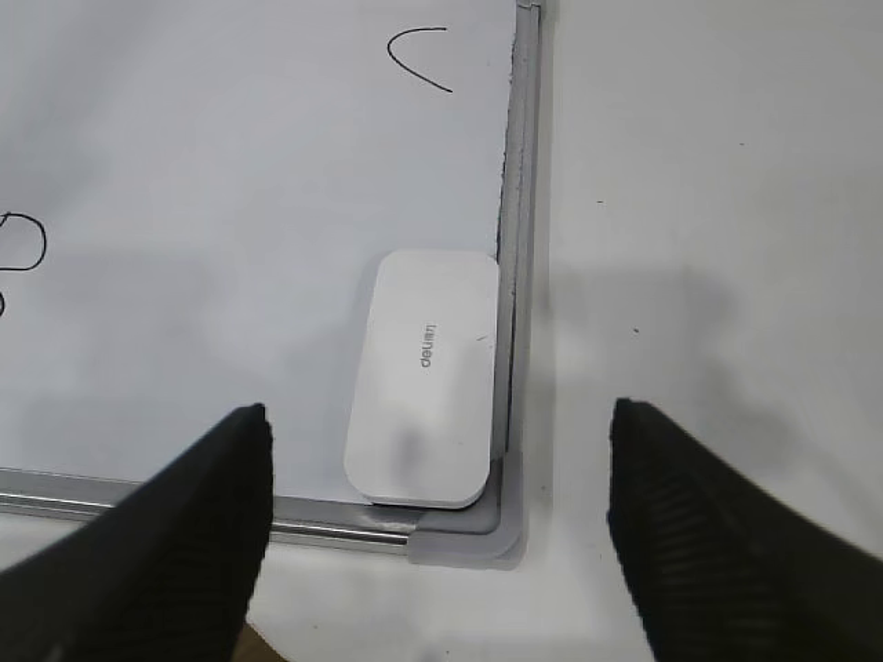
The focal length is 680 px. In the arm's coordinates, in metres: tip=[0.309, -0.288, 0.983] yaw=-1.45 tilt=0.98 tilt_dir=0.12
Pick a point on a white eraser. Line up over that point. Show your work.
White eraser: at (424, 373)
Spot straight below the gripper: (435, 614)
Gap right in the picture: about -0.004 m
Gap up in the picture: about 0.096 m
Picture right, in the arm's axes = (cos(yaw), sin(yaw)) = (cos(-1.45), sin(-1.45)) = (0.121, -0.993)
Picture up, in the arm's axes = (-sin(yaw), cos(yaw)) = (0.993, 0.121)
Move = gap right * picture right + gap up * picture up = -0.004 * (0.121, -0.993) + 0.096 * (0.993, 0.121) = (0.095, 0.016) m
Target = tip + move = (0.309, -0.288) + (0.095, 0.016) = (0.404, -0.272) m
Length of the move = sqrt(0.095^2 + 0.016^2) = 0.096 m
Lined up before the move (within 0.02 m)? 0.096 >= 0.02, so no
